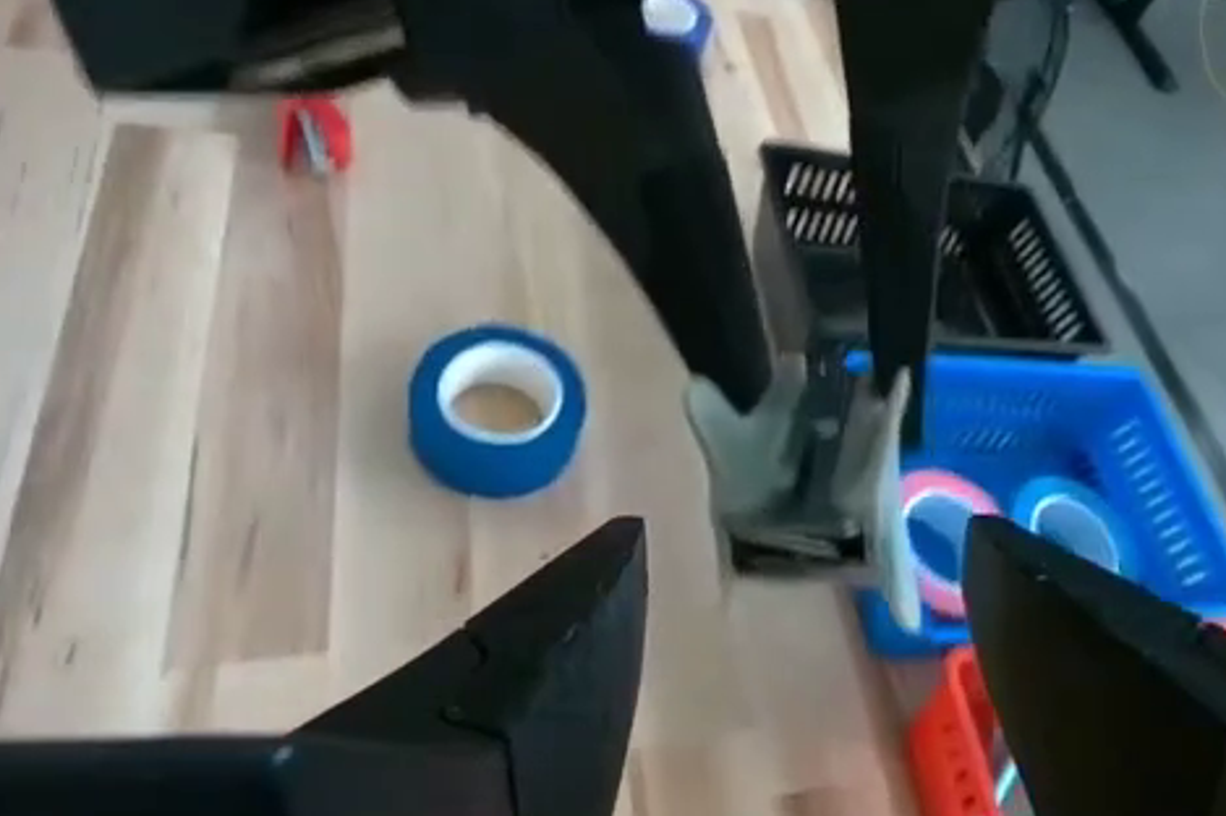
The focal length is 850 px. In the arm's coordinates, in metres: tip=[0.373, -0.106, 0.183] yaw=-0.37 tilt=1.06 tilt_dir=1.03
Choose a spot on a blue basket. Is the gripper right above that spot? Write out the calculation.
Blue basket: pixel (1026, 417)
Where the gripper would land: (814, 556)
Gap right in the image: about 0.171 m
Gap up in the image: about 0.178 m
Image right, in the arm's axes = (cos(yaw), sin(yaw)) = (cos(-0.37), sin(-0.37)) = (0.932, -0.362)
Image up, in the arm's axes = (-sin(yaw), cos(yaw)) = (0.362, 0.932)
Move = gap right * image right + gap up * image up = 0.171 * (0.932, -0.362) + 0.178 * (0.362, 0.932) = (0.224, 0.104) m
Goal = tip + move = (0.373, -0.106) + (0.224, 0.104) = (0.597, -0.002) m
Distance to move = sqrt(0.224^2 + 0.104^2) = 0.247 m
Lined up (within 0.02 m)? 0.247 >= 0.02, so no
